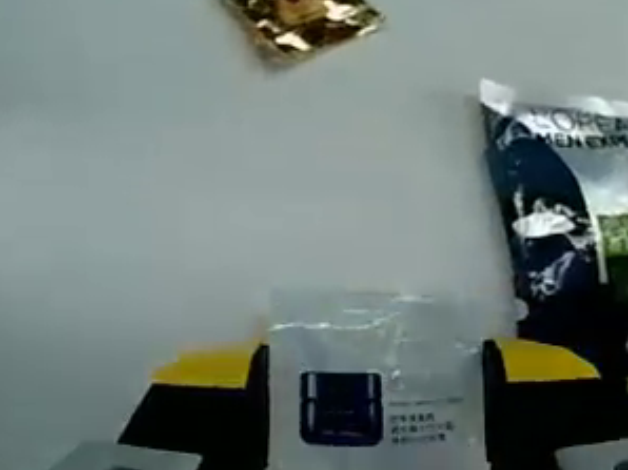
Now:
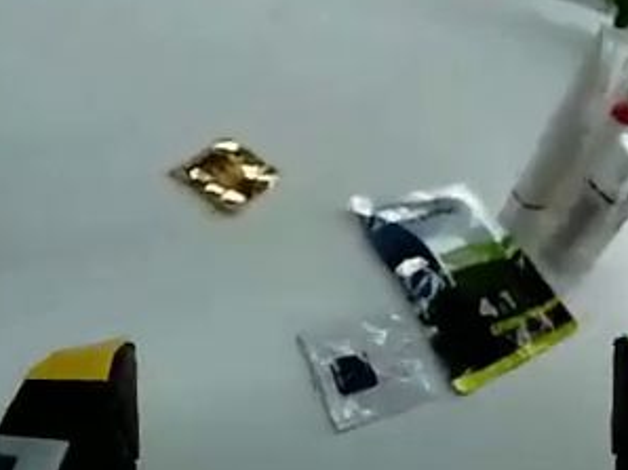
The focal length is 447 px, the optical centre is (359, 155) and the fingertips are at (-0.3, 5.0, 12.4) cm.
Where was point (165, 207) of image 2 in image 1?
[200, 45]
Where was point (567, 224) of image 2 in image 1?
out of view
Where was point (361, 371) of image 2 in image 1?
[355, 411]
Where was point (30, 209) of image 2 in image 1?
[46, 37]
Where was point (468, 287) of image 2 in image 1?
[623, 290]
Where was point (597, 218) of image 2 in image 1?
out of view
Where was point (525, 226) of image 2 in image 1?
out of view
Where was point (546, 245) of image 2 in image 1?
out of view
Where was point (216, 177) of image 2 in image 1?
[278, 11]
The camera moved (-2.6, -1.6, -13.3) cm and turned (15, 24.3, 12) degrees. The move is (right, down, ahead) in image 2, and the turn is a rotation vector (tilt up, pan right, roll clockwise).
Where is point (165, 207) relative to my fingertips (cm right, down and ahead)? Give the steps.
In image 1: (200, 45)
Lens distortion: large, but it mostly cancels out here
With the camera's turn undone = (200, 45) rotated by (-15, -24.3, -12) degrees = (-76, 219)
Disparity in x = -76 - 165 = -241 px
Pixels from centre = -76 - 359 = -435 px
Depth = (focal length * move right - pixels from centre * move ahead) / disparity = (447 * (-2.6) - (-435) * (-13.3)) / (-241) = (-1162.2 - 5785.5) / (-241) = -6947.7 / (-241) = 28.8 cm
Right of the camera ≈ -13.5 cm
Down from the camera ≈ 3.6 cm
From the fingertips = (right, down, depth) - fingertips = (-13.5, 3.6, 28.8) - (-0.3, 5.0, 12.4) = (-13.2, -1.4, 16.4) cm
Is that point where the fingertips would close? no
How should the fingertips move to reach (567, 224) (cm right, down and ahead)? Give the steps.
In image 1: out of view, so can't triangulate
Depth ≈ 31.0 cm
Right of the camera ≈ 15.7 cm
Down from the camera ≈ 5.2 cm
From the fingertips = (right, down, depth) - fingertips = (15.7, 5.2, 31.0) - (-0.3, 5.0, 12.4) = (16.0, 0.2, 18.6) cm
Is that point where the fingertips would close? no
